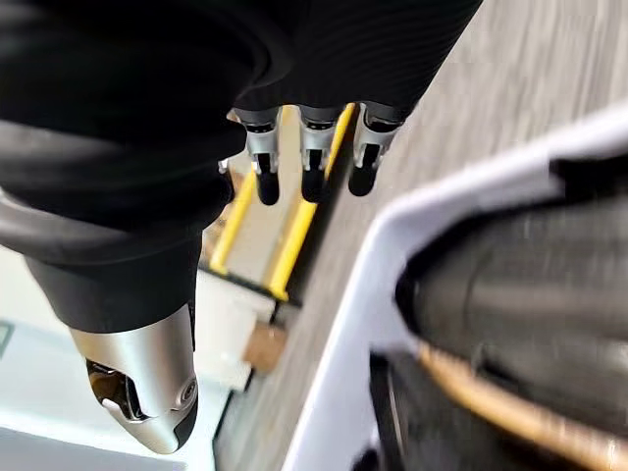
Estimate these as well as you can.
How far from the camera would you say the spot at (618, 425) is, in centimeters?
14.2 cm

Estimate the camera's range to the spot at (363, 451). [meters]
0.330 m

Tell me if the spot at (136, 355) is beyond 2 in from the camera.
yes

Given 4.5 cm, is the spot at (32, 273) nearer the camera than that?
no

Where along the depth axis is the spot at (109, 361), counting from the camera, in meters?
0.072 m

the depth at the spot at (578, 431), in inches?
5.4 in

